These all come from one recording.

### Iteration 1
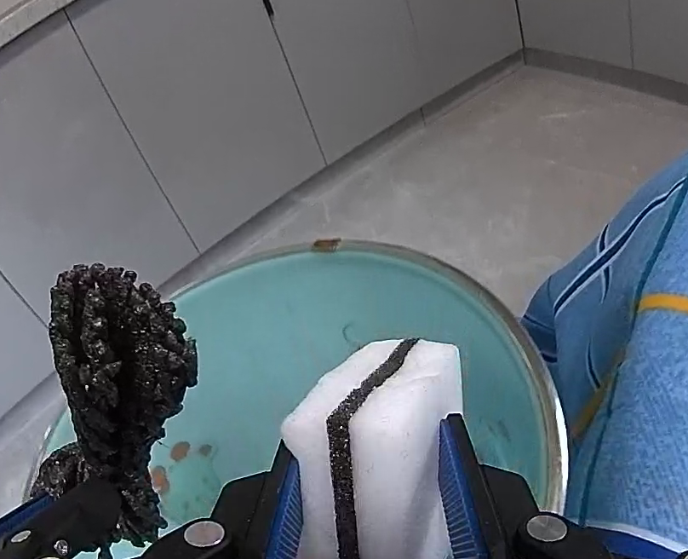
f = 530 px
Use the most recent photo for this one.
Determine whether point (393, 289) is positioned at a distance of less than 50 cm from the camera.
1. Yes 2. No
1
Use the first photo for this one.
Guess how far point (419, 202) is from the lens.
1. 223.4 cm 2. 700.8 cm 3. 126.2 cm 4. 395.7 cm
3

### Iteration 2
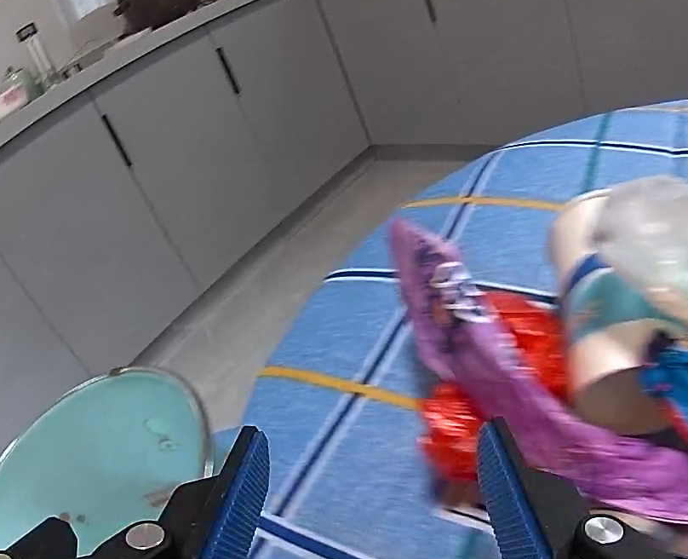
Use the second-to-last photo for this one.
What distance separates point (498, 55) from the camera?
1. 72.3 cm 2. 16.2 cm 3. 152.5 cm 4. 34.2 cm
3

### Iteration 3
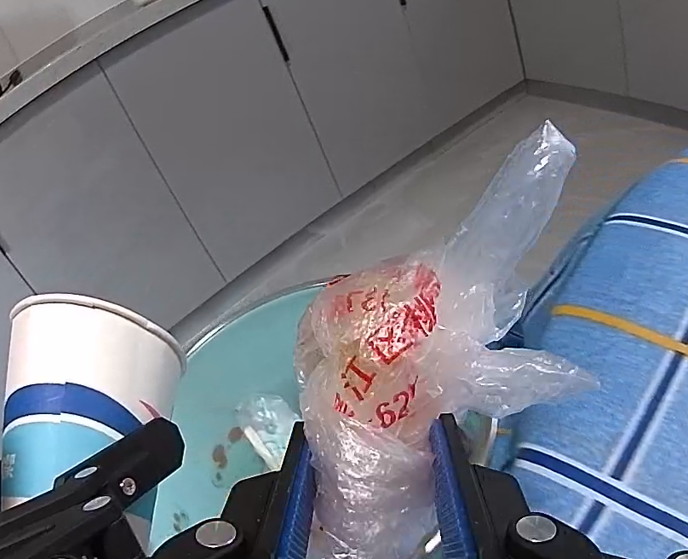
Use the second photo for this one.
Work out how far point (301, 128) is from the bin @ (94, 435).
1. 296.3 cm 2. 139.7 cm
2
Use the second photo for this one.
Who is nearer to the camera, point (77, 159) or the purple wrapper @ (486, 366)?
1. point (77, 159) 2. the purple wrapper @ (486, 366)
2
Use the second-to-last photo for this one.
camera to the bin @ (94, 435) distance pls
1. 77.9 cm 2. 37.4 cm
2
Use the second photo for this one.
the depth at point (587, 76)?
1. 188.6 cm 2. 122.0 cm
2
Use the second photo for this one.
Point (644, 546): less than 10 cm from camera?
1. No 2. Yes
2
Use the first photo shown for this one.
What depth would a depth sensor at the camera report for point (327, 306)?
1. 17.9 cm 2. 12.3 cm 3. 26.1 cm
3
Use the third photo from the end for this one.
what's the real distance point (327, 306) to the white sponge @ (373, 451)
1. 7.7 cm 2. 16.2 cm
2
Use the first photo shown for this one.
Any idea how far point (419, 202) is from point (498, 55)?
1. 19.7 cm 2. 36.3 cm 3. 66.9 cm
3
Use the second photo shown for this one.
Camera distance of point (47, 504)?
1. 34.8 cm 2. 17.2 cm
1
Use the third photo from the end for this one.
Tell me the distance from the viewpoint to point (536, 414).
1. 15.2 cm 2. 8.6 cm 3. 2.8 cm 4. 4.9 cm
1
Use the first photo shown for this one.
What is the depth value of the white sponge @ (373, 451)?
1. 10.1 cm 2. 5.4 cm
1
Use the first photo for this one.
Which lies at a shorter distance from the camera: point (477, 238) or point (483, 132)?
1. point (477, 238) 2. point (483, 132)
1
